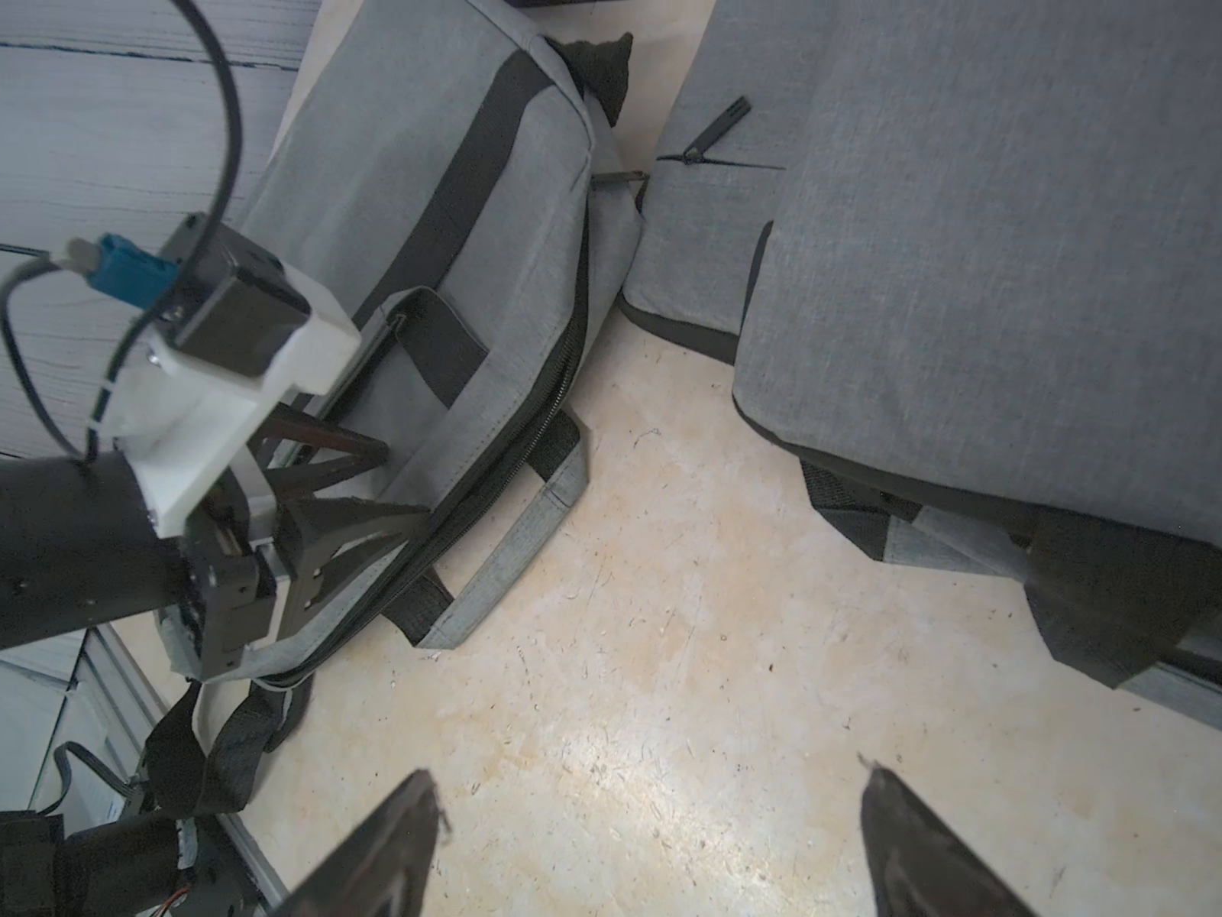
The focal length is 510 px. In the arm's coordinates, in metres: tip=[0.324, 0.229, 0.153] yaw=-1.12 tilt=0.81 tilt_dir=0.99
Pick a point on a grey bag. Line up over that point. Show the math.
Grey bag: pixel (428, 199)
Going straight down, the gripper lands at: (810, 673)
Offset right in the picture ≈ -0.192 m
Offset up in the picture ≈ 0.237 m
Picture right, in the arm's axes = (cos(yaw), sin(yaw)) = (cos(-1.12), sin(-1.12)) = (0.436, -0.900)
Picture up, in the arm's axes = (-sin(yaw), cos(yaw)) = (0.900, 0.436)
Move = offset right * picture right + offset up * picture up = -0.192 * (0.436, -0.900) + 0.237 * (0.900, 0.436) = (0.130, 0.276) m
Target = tip + move = (0.324, 0.229) + (0.130, 0.276) = (0.454, 0.505) m
Distance to move = sqrt(0.130^2 + 0.276^2) = 0.305 m
Lined up to begin with (within 0.02 m)? 0.305 >= 0.02, so no
